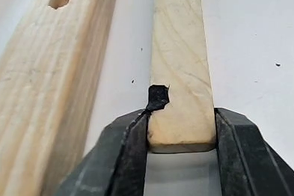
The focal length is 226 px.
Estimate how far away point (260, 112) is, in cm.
10.2
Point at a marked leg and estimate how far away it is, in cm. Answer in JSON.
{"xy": [46, 78], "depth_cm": 9.7}
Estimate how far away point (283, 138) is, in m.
0.096
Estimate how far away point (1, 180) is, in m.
0.075
